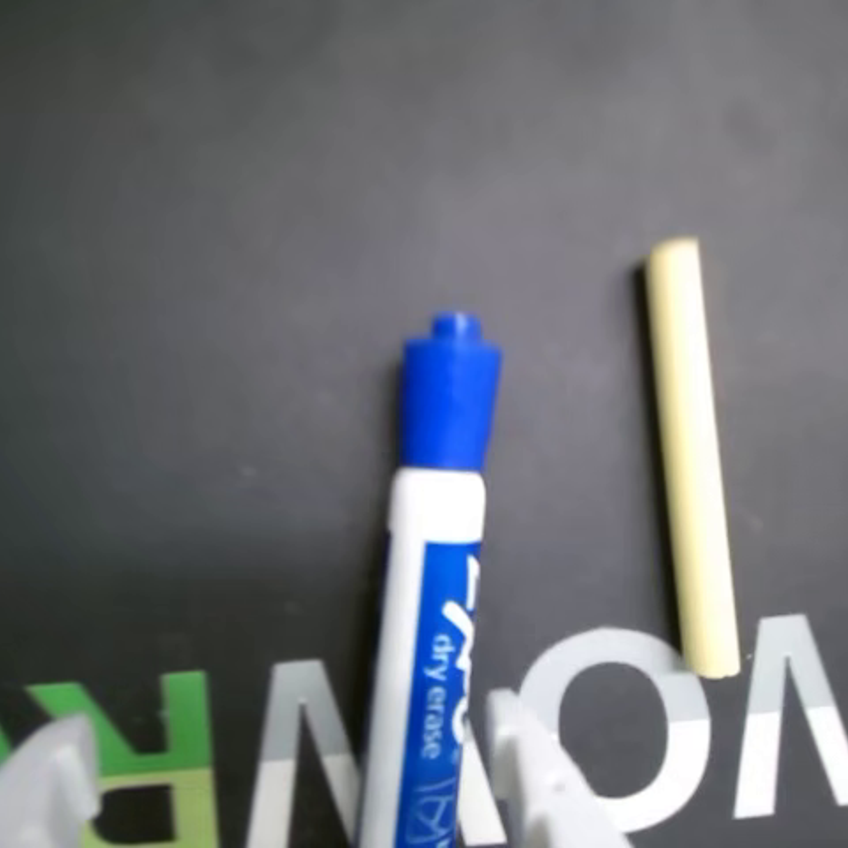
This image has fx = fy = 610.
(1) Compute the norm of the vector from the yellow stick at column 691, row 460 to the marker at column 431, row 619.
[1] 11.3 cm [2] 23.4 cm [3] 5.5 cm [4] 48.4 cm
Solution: 3
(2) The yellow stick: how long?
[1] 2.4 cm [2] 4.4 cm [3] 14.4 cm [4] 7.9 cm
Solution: 4
